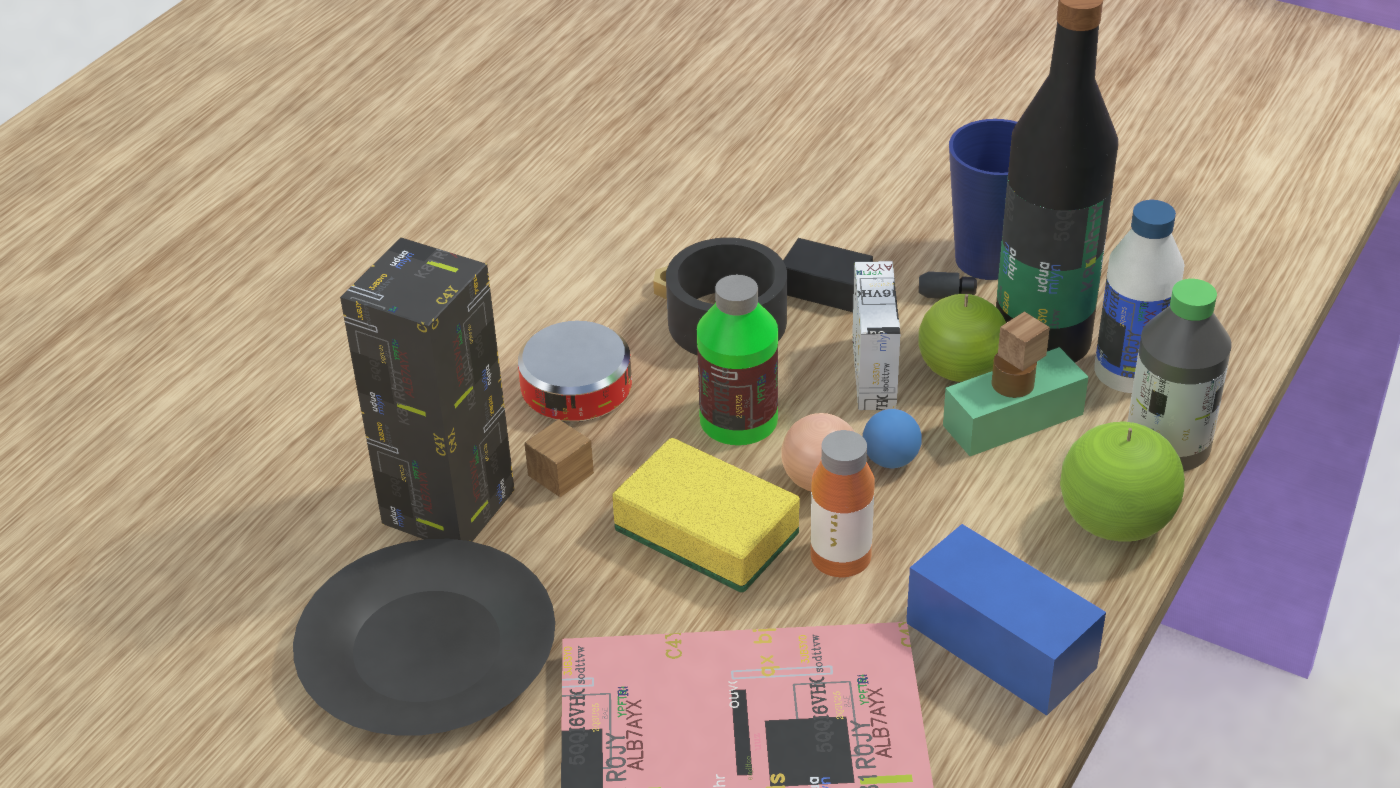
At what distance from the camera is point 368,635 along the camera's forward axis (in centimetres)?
134.5

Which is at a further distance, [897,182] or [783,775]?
[897,182]

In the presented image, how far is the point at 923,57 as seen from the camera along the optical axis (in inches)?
73.67

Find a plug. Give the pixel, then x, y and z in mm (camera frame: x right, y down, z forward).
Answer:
[945, 284], at (194, -87, 1589)

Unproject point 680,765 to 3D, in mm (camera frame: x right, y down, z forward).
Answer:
(-12, 230, 1244)

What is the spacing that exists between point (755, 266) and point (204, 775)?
23.26 inches

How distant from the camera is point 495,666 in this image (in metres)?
1.320

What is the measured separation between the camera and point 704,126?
179.5cm

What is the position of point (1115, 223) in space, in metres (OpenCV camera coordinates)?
(0.346, -0.142, 1.672)

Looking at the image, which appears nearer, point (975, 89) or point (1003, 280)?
point (1003, 280)

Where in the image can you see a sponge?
(706, 514)

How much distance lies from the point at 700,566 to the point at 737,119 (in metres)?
0.558

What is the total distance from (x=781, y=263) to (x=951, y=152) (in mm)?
158

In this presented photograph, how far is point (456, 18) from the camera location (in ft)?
6.381

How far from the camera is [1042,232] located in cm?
145.4

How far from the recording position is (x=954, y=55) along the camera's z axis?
187.2 centimetres

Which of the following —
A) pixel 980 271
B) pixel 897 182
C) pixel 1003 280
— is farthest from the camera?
pixel 897 182

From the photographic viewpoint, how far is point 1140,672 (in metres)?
2.463

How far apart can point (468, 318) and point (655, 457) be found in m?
0.188
